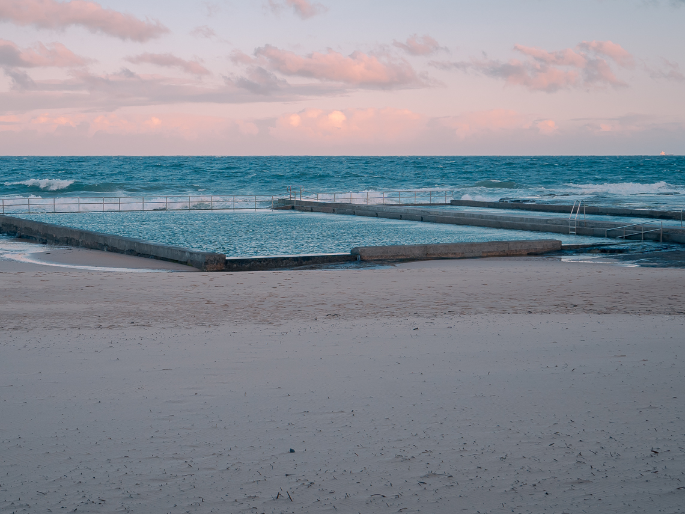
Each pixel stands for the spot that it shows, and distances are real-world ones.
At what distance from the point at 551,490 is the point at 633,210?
83.0 ft

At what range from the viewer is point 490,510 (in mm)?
3764

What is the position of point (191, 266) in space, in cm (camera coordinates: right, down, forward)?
(-298, 19, 1492)

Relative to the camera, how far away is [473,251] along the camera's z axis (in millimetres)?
16930

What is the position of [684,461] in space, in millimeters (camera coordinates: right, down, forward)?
(1854, 1115, 4405)

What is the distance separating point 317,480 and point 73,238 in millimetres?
17519

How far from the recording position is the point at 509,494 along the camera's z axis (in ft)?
12.9

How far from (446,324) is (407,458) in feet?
13.7

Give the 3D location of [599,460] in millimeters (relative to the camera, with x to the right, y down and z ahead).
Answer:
(1405, 1116, 4406)

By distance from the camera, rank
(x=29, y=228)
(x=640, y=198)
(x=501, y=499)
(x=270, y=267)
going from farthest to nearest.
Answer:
(x=640, y=198) → (x=29, y=228) → (x=270, y=267) → (x=501, y=499)

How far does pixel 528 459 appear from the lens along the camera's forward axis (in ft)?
14.4

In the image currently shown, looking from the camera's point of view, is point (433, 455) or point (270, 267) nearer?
point (433, 455)

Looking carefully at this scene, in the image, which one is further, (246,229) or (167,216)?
(167,216)

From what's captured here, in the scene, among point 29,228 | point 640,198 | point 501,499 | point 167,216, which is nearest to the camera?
point 501,499

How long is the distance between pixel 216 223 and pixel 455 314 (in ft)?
55.7

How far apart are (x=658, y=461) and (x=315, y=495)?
76.0 inches

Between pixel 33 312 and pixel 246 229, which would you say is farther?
pixel 246 229

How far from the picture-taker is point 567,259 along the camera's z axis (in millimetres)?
16546

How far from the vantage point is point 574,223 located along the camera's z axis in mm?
21801

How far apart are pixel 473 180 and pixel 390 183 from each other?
9.50m

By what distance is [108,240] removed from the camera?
18.5 m

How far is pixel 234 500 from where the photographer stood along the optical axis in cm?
378

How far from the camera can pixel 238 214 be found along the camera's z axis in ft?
97.3
